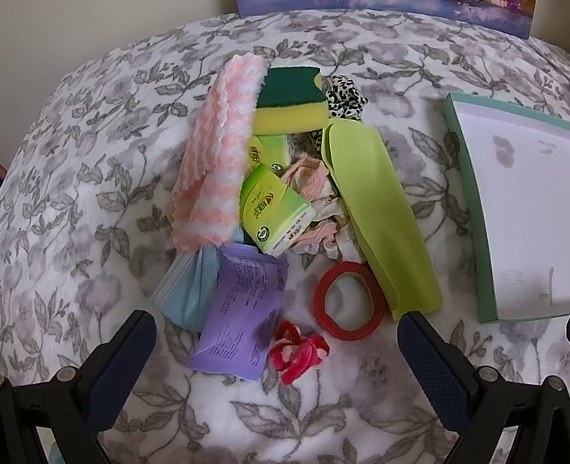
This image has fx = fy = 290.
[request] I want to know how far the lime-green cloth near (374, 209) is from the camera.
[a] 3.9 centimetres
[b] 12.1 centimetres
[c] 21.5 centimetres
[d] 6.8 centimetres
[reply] c
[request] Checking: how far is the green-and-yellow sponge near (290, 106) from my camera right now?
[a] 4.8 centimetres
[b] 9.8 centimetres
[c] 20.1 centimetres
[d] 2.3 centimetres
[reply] c
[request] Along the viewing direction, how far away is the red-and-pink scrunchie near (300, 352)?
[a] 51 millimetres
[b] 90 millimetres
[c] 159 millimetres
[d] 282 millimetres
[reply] c
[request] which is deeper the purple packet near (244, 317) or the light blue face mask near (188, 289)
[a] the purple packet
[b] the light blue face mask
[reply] b
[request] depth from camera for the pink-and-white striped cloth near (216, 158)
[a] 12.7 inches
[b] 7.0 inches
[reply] b
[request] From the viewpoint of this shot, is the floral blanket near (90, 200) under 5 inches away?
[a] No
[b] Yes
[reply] a
